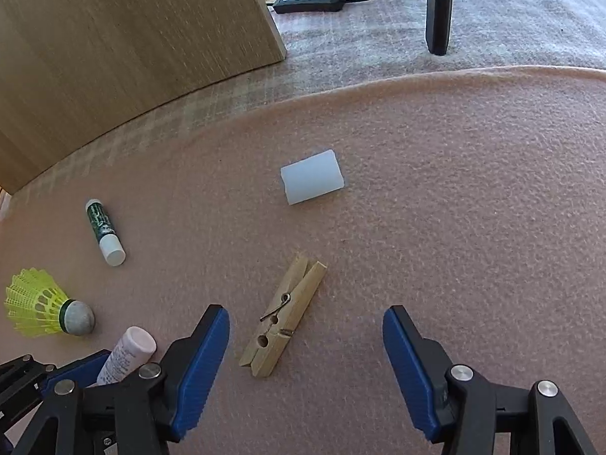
Q: If the image were rotated 180 degrees, which side of the wooden clothespin would the white bottle at (134, 347) be on, left or right?
A: Right.
Q: If this photo were rotated 90 degrees counterclockwise, would the wooden clothespin be above or below the white bottle at (134, 347)?
A: Above.
